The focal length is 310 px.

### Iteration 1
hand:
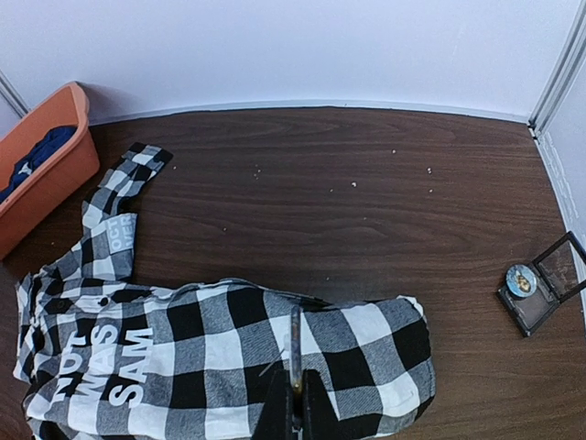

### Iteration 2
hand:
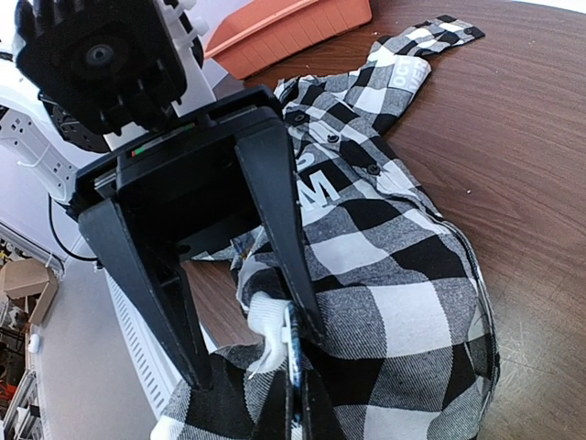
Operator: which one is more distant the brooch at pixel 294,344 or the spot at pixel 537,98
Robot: spot at pixel 537,98
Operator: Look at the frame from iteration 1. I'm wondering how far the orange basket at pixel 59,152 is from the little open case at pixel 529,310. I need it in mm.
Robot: 685
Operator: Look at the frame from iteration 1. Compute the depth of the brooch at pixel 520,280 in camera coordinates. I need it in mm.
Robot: 301
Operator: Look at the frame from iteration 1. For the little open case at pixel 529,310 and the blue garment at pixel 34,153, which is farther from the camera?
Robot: blue garment
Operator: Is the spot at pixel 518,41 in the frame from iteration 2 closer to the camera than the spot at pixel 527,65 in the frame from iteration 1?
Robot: Yep.
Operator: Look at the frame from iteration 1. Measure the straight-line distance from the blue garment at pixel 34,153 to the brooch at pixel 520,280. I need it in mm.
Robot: 906
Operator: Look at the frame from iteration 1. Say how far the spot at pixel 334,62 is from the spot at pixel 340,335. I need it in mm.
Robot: 411
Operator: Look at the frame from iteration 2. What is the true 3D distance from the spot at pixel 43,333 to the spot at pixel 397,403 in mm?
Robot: 843
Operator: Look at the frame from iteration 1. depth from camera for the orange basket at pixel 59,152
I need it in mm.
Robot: 380
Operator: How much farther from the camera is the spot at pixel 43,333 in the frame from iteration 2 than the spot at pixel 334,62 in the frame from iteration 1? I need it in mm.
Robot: 104
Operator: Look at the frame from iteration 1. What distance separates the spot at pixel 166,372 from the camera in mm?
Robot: 267
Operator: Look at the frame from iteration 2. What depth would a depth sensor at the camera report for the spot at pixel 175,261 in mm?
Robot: 140
